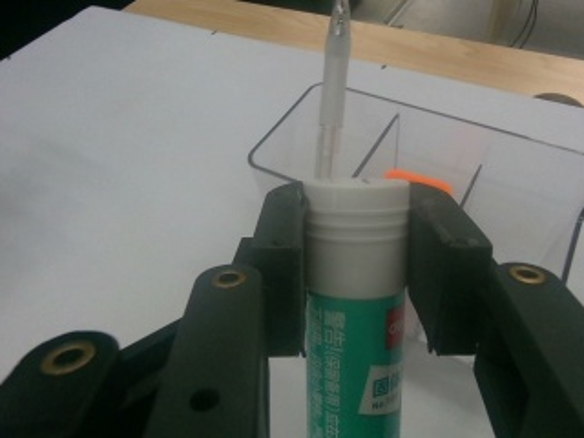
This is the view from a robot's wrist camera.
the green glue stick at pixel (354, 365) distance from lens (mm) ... 95
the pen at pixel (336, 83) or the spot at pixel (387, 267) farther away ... pen at pixel (336, 83)
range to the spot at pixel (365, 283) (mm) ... 92
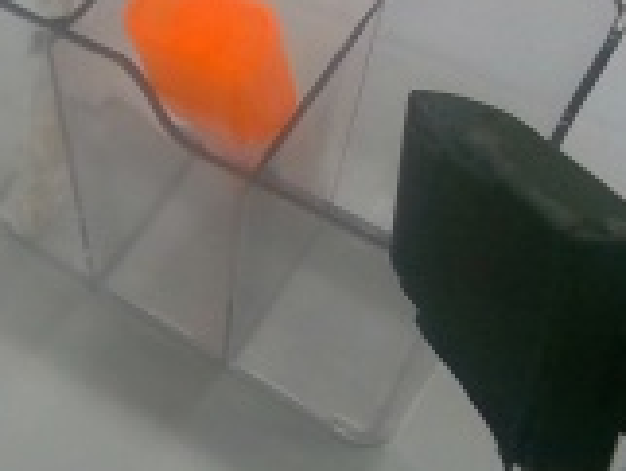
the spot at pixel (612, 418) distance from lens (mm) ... 86
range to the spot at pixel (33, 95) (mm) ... 160
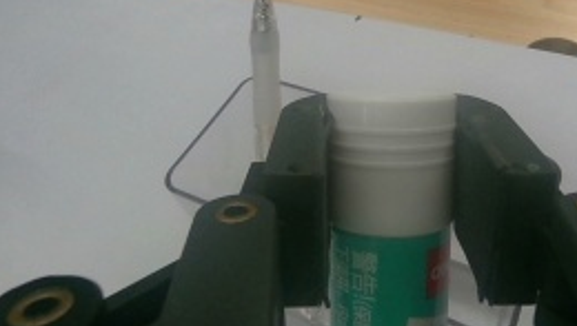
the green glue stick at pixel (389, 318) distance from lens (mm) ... 95
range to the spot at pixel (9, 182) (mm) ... 346
